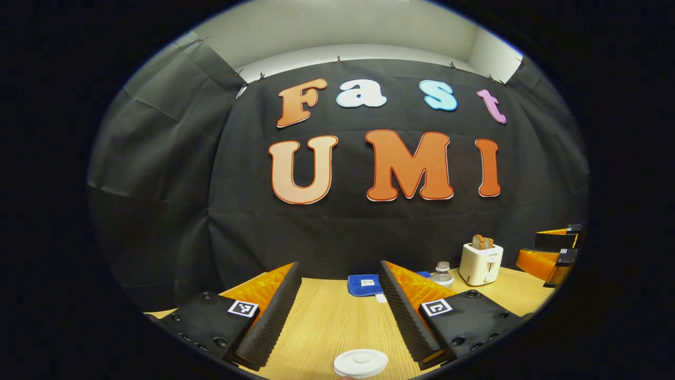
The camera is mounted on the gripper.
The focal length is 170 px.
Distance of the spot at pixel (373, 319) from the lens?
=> Approximately 33.8 cm.
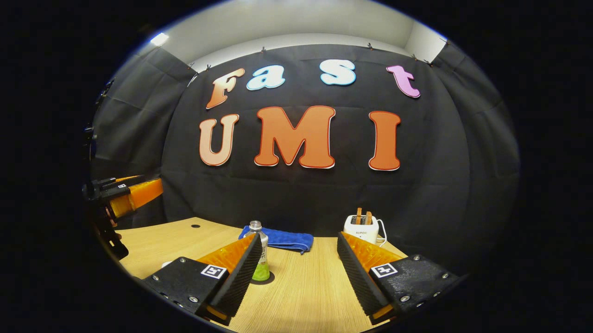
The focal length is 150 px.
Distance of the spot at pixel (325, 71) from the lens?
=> Approximately 58.9 cm.
